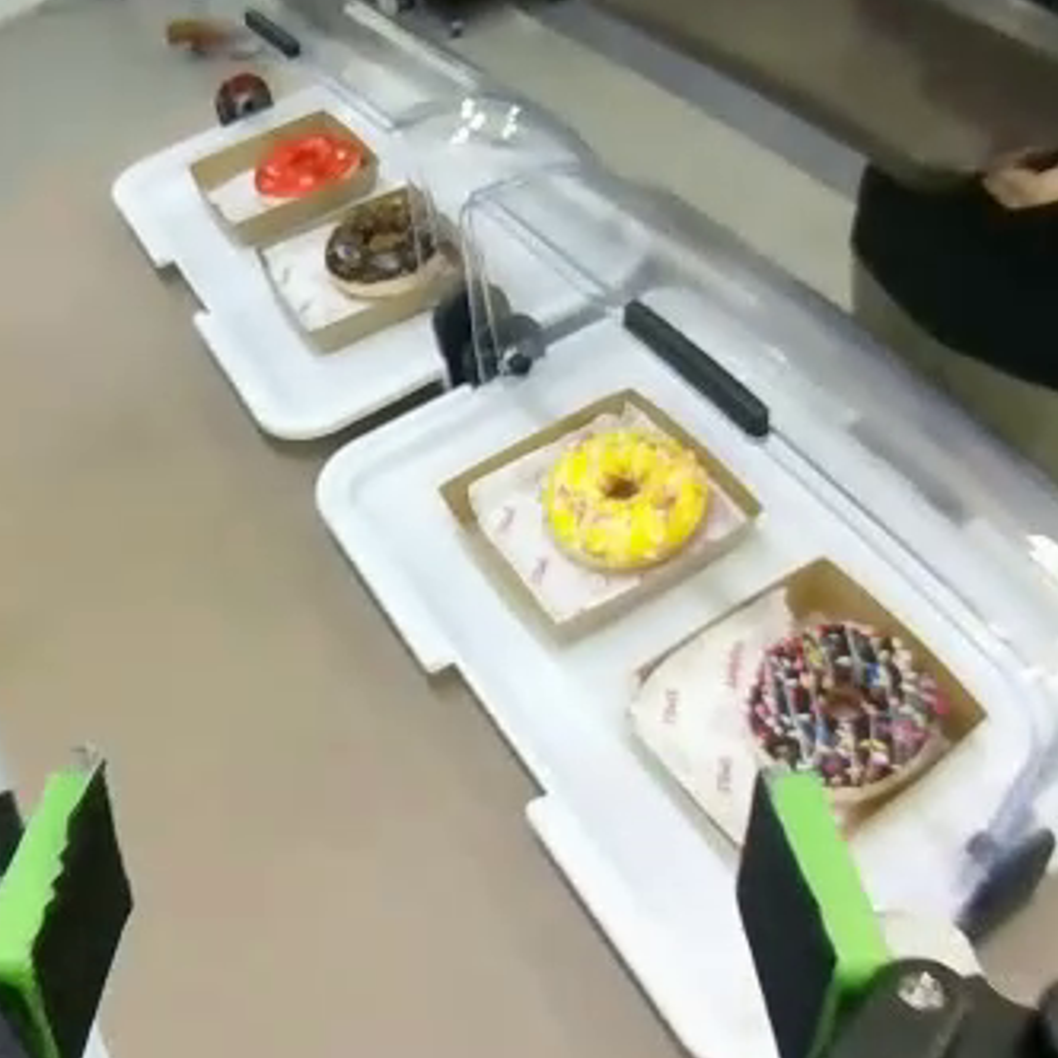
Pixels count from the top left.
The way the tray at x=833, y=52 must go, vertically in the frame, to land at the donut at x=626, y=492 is down.
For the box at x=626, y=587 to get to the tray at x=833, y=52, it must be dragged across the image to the right.
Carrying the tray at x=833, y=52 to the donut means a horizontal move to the left in the frame.
